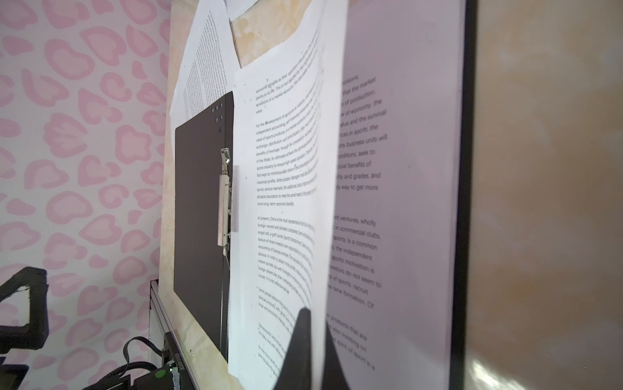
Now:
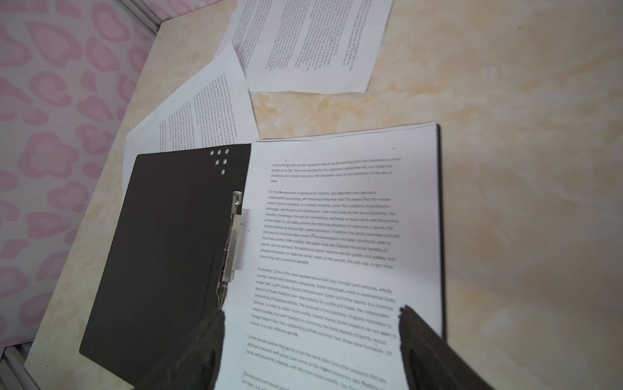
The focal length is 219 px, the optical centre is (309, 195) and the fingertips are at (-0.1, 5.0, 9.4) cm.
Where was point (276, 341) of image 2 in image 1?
[277, 297]
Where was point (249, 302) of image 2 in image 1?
[253, 255]
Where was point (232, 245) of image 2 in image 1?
[221, 210]
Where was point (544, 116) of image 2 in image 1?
out of view
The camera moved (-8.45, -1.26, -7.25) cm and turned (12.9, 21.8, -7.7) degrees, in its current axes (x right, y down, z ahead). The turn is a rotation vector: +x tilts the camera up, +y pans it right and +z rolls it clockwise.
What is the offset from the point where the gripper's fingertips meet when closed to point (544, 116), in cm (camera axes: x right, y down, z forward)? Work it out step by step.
Match in image 1: out of view, so can't triangulate
Depth ~ 18.0 cm
Right of the camera ~ 19.4 cm
Down from the camera ~ -6.1 cm
From the fingertips = (right, down, depth) - fingertips = (19.4, -6.1, 18.0) - (-0.1, 5.0, 9.4) = (19.5, -11.1, 8.6) cm
Would the fingertips close on that exact spot? no
